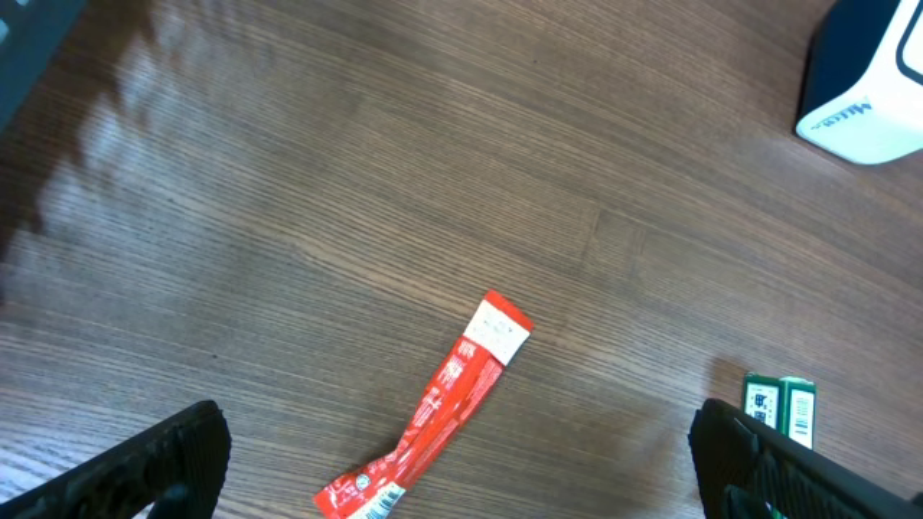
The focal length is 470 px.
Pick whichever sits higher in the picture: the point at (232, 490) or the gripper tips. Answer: the gripper tips
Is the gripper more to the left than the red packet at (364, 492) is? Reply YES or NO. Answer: NO
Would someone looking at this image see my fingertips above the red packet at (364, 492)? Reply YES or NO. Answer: YES
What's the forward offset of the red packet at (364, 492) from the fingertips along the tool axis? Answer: 0.091 m
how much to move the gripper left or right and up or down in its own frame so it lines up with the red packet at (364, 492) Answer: 0.050 m to the left / 0.139 m down
